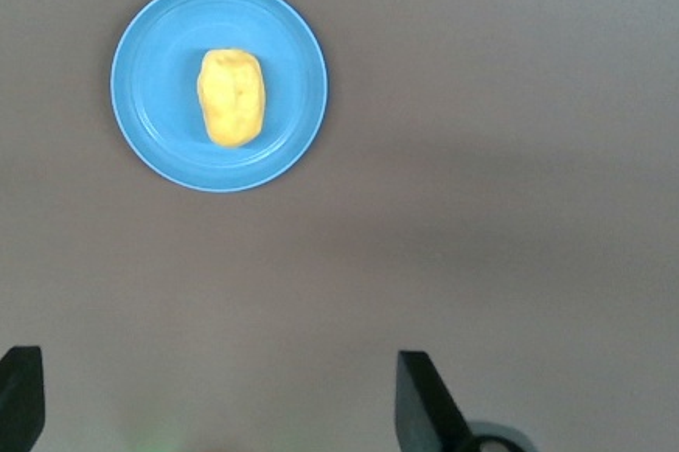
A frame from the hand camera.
How far ahead of your fingertips is the plate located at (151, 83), counting only the way the gripper faces? No need to be exact.
approximately 42 centimetres
right of the claw: the plate?
no
In the wrist camera's image, what's the vertical gap between the plate and the gripper's pointing direction? No need to be exact.
7 centimetres up
Tell me whether the jaws would still fall short of the potato once pushed 50 centimetres along their axis.
no
how much up/down does the arm need to go, in the end effector's frame, to face the potato straight on
No need to be exact.
6 centimetres up
